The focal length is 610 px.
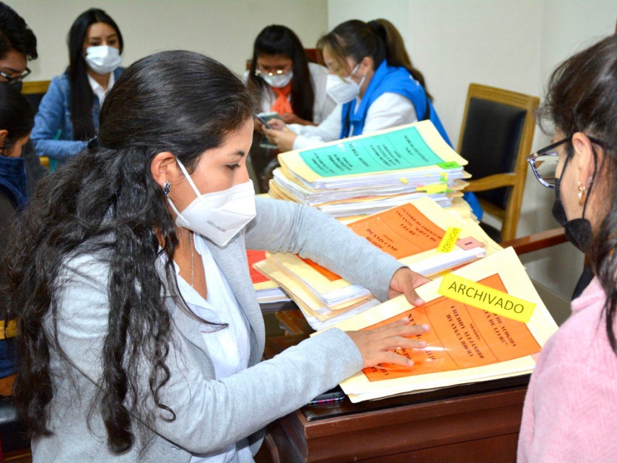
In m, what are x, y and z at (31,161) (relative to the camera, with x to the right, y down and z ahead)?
(-1.10, -0.28, 2.44)

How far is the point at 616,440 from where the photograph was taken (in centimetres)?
58

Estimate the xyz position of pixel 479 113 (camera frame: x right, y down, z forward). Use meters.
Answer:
(0.67, -0.46, 2.40)

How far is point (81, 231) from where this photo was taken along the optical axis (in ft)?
2.99

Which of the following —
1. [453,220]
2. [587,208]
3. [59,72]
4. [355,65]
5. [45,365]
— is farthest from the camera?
[59,72]

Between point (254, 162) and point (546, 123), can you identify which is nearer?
point (546, 123)

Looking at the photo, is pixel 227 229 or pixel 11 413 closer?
pixel 227 229

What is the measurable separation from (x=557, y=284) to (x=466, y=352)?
176 cm

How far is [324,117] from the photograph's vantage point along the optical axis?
321 centimetres

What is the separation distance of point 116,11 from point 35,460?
405 cm

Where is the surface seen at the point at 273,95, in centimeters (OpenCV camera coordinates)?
(-18, -69, 311)

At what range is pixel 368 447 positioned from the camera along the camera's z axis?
2.96 feet

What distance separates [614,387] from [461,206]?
0.98m

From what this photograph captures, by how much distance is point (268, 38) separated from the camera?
3006mm

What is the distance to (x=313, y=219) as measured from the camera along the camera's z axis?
4.37 ft

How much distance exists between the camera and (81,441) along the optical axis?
3.15 ft

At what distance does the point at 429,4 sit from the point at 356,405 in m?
2.24

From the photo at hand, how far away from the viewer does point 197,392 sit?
872 millimetres

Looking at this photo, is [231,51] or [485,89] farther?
[231,51]

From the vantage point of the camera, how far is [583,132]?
701 millimetres

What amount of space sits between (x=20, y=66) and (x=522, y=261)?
1.94 meters

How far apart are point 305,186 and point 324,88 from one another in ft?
6.01

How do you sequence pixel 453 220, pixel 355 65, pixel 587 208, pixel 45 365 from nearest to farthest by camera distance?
pixel 587 208
pixel 45 365
pixel 453 220
pixel 355 65
